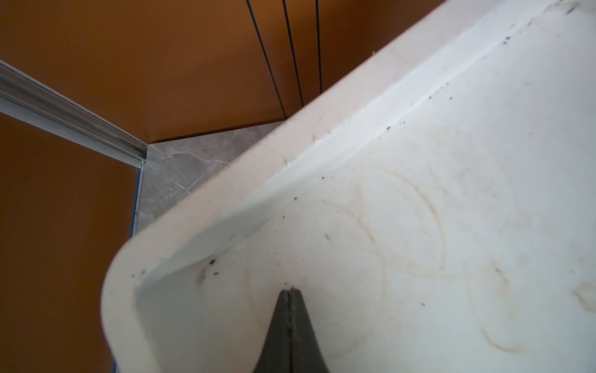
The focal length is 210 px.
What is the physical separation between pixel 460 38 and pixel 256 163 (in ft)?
0.296

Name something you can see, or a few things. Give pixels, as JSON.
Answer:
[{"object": "drawer", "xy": [226, 181]}]

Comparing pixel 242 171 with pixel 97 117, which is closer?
pixel 242 171

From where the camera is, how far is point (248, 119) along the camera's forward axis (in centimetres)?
41.2

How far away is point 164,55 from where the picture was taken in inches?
10.78

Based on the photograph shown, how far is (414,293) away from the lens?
0.306 ft

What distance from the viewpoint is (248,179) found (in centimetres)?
8.0

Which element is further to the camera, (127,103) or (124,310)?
(127,103)

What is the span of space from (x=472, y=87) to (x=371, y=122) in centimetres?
5.8

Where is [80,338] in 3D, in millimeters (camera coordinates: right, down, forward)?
(-333, 226, 324)

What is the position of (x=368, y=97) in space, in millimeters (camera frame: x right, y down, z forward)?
(29, -31, 79)

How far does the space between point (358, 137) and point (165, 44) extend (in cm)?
28.8

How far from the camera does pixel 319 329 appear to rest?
9.6 cm

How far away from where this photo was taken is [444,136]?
0.101m

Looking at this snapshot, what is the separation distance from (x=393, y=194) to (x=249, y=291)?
8.4 centimetres

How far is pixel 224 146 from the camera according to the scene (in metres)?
0.405

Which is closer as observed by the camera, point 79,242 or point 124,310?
point 124,310

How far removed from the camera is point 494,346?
0.282 feet
